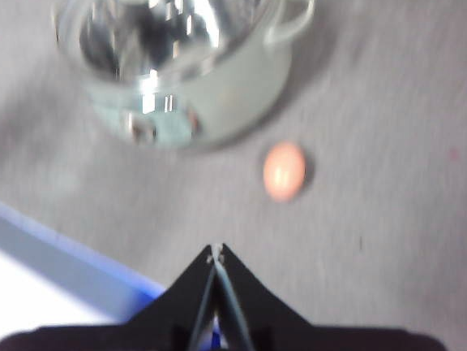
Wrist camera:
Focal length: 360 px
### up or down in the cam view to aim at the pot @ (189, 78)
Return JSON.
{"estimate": "up"}

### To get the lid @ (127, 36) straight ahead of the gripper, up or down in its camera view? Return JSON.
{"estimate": "up"}

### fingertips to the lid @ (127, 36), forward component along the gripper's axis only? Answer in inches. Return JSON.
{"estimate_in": 15.8}

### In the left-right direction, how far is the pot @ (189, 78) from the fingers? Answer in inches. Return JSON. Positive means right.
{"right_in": -0.9}

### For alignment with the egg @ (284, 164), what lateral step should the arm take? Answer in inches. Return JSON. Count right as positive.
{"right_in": 2.8}

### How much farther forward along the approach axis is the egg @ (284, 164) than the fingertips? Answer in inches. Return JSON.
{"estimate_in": 9.4}

